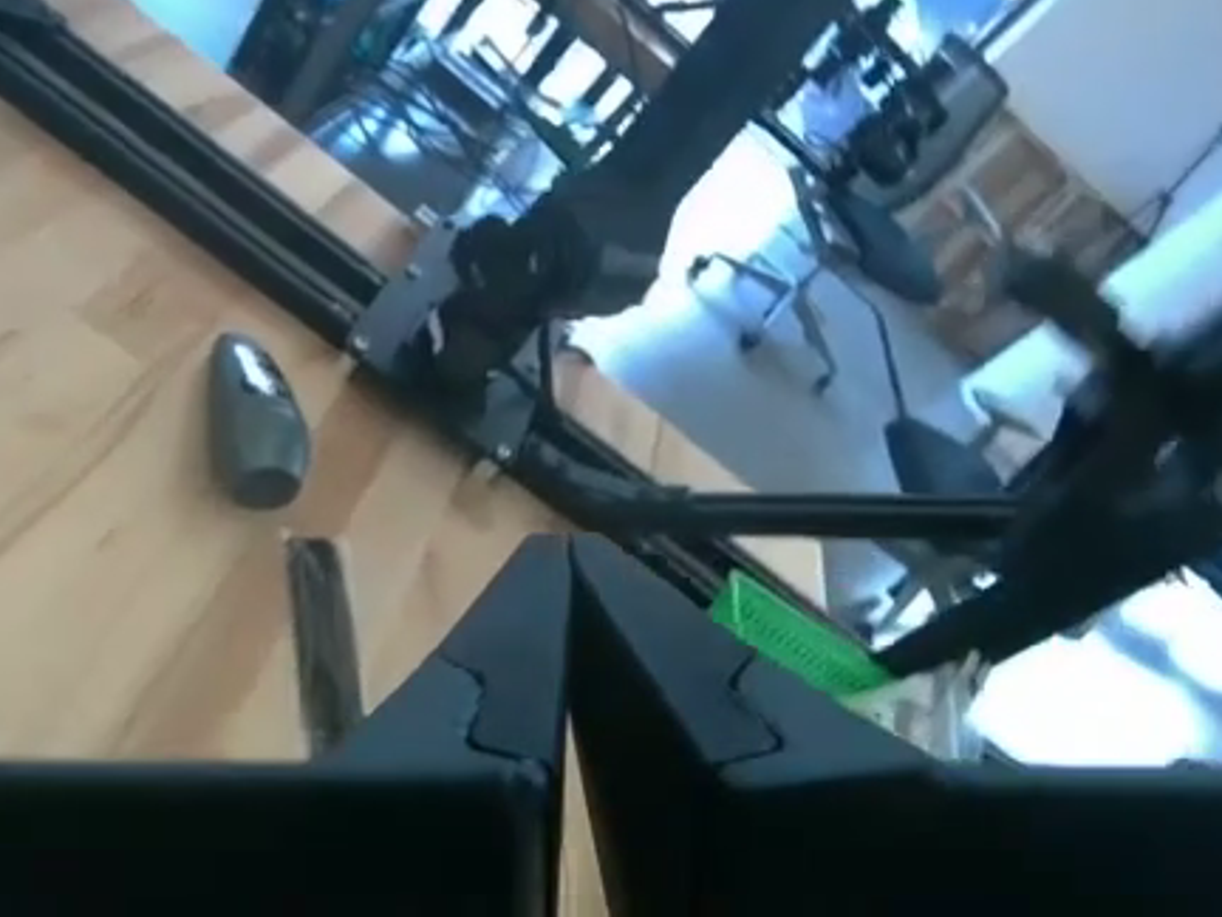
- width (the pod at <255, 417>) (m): 0.048
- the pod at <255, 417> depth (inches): 17.2
